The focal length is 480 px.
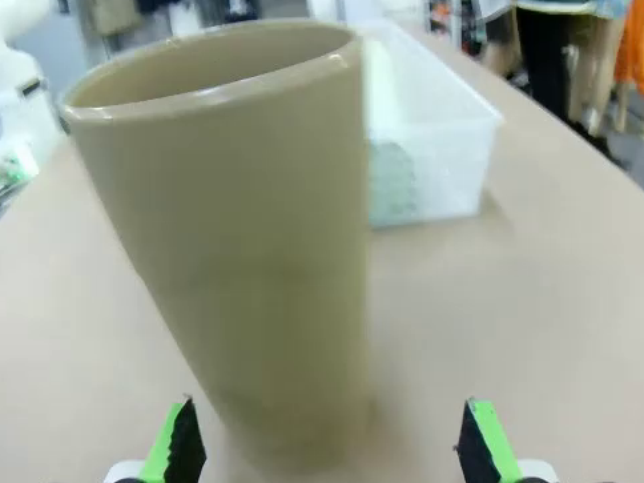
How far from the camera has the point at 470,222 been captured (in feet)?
1.052

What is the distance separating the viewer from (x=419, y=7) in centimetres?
383.7

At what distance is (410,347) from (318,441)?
81 millimetres

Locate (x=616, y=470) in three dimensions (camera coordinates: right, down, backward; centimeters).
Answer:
(12.7, 9.6, -16.3)

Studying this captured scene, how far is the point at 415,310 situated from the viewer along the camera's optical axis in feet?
0.850

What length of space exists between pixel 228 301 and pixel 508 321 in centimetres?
17.5

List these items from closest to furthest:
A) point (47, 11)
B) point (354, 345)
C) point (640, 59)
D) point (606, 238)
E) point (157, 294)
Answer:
point (157, 294) < point (354, 345) < point (606, 238) < point (47, 11) < point (640, 59)

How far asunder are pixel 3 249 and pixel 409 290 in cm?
35.2

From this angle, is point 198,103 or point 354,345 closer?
point 198,103

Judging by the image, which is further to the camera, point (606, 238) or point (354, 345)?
point (606, 238)

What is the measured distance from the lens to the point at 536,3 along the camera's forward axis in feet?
4.984

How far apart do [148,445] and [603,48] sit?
231.7 cm

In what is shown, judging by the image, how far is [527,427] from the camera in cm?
19.0

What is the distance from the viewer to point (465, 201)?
12.54 inches

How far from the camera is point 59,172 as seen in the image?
1.628 ft

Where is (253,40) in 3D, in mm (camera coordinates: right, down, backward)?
(-23, -67, -151)

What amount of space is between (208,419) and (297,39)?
0.171 metres

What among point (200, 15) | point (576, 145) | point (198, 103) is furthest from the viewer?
point (200, 15)

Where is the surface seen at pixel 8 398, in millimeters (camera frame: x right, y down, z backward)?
(-186, 89, -232)

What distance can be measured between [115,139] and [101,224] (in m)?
0.320

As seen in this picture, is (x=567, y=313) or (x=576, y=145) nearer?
(x=567, y=313)

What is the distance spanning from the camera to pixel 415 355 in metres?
0.234

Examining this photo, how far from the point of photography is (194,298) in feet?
0.409
